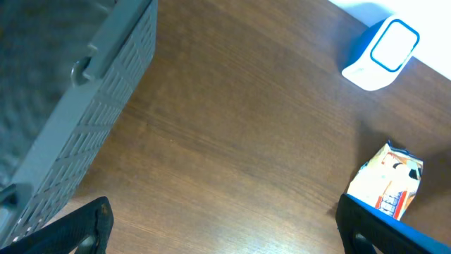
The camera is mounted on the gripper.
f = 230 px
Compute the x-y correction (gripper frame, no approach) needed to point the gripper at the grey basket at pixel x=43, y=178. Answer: left 11.8 cm, down 2.2 cm
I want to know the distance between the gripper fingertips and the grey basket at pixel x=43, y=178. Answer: 12.8 cm
